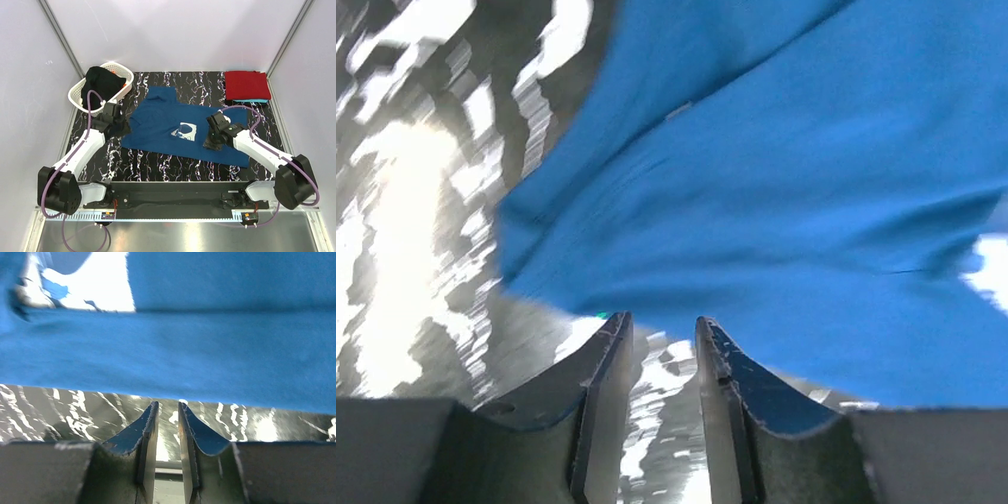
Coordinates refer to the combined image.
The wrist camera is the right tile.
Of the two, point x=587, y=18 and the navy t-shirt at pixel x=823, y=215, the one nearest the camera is point x=587, y=18.
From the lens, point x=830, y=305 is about 0.281 meters away.
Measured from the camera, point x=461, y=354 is 0.229 meters away.
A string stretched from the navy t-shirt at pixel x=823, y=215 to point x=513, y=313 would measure 0.175 meters.
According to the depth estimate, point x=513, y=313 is 0.231 meters from the camera.
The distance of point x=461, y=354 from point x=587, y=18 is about 0.170 meters.
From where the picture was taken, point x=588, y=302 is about 0.236 meters away.
